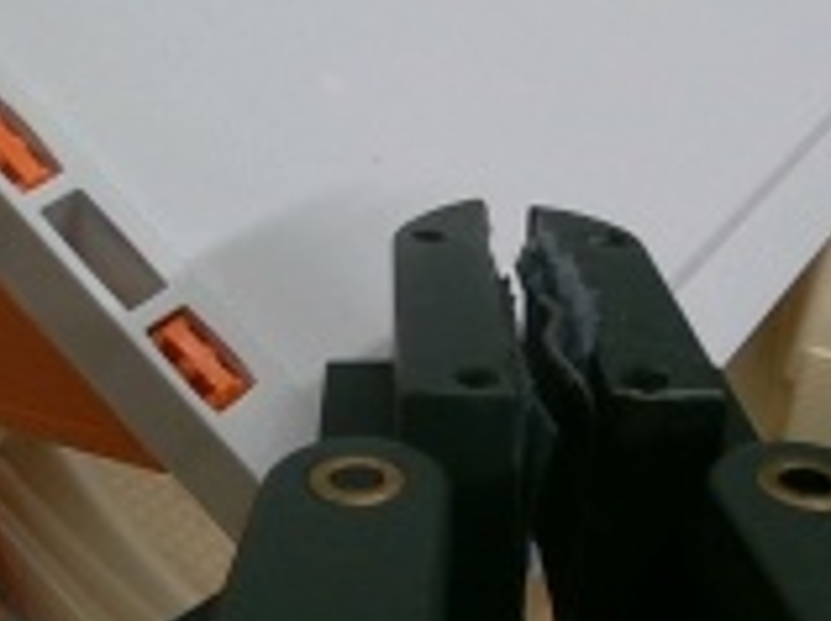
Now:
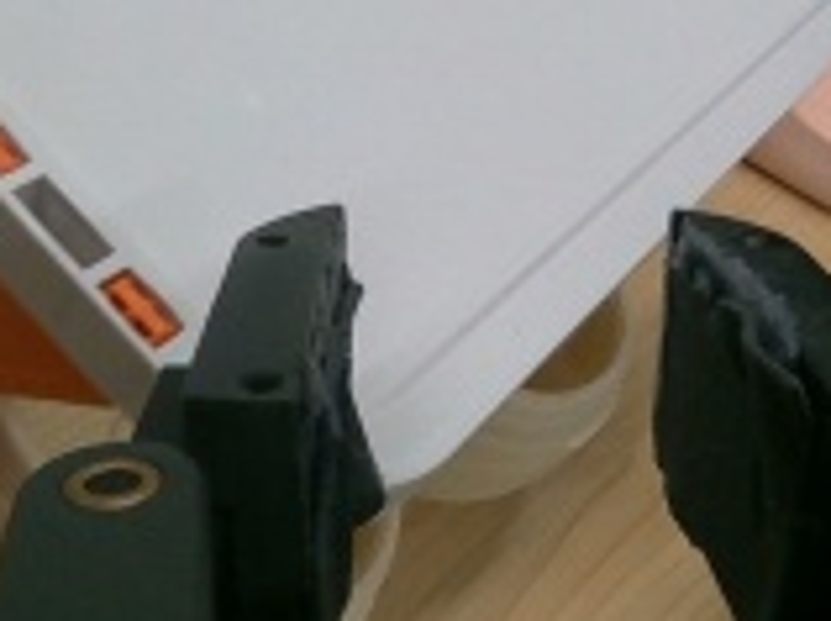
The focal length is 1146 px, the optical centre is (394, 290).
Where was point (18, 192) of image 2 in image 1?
[47, 210]
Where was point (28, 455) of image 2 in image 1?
[81, 470]
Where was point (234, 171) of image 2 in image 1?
[311, 175]
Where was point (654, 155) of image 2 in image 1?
[803, 142]
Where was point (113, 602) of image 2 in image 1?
on the gripper
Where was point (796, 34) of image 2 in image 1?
out of view
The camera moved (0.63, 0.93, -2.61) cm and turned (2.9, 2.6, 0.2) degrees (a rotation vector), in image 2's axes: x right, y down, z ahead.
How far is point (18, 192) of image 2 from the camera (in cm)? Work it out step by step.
Match in image 1: (47, 210)
Lens distortion: small
Corrected for the turn = (47, 210) rotated by (-2.9, -2.6, -0.2) degrees = (-10, 269)
Parallax in y = 269 − 192 = 77 px
Pixels from centre = 269 − 290 = -21 px
Depth = (focal length × move down − pixels from centre × move ahead) ÷ parallax = (1146 × 0.93 − (-21) × (-2.61)) ÷ 77 = (1065.78 − 54.81) ÷ 77 = 1010.97 ÷ 77 = 13.1 cm
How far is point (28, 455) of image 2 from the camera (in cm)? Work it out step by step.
Match in image 1: (81, 470)
Lens distortion: small
Corrected for the turn = (81, 470) rotated by (-2.9, -2.6, -0.2) degrees = (22, 534)
Parallax in y = 534 − 455 = 79 px
Pixels from centre = 534 − 290 = 244 px
Depth = (focal length × move down − pixels from centre × move ahead) ÷ parallax = (1146 × 0.93 − 244 × (-2.61)) ÷ 79 = (1065.78 − (-636.84)) ÷ 79 = 1702.62 ÷ 79 = 21.6 cm
